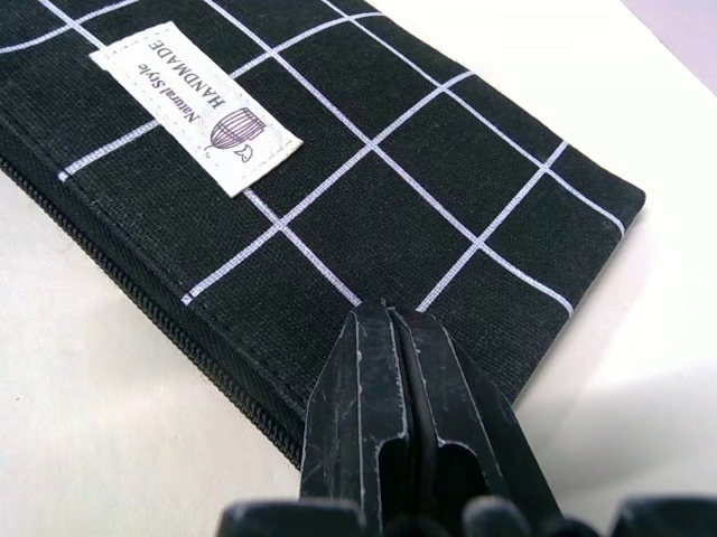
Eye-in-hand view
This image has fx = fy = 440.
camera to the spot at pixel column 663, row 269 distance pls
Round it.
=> About 6 inches.
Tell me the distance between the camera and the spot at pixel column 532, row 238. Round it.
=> About 5 inches.
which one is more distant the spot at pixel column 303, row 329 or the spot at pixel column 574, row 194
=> The spot at pixel column 574, row 194.
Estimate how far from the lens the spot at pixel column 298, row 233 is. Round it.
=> About 4 inches.
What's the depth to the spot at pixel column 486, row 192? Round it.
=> About 5 inches.
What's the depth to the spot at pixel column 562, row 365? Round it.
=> About 5 inches.
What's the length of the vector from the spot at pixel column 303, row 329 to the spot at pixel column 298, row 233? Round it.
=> About 1 inch.
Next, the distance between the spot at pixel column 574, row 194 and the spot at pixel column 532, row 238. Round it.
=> About 1 inch.
